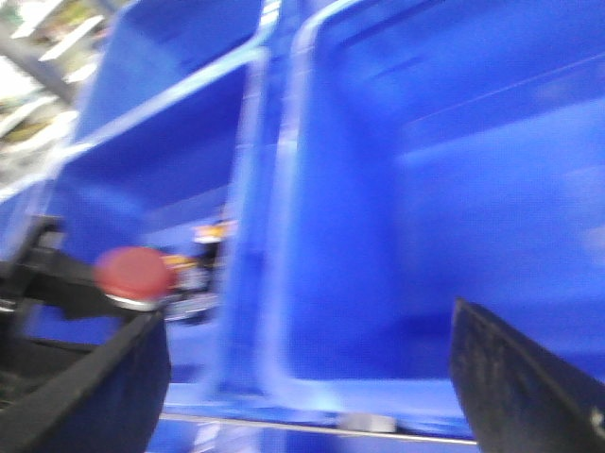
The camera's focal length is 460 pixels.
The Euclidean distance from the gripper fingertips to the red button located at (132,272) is 0.164m.
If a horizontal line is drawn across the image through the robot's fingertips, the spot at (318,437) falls below it.
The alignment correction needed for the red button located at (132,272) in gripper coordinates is 0.094m left and 0.046m down.
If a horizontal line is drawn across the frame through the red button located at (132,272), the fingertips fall below it.
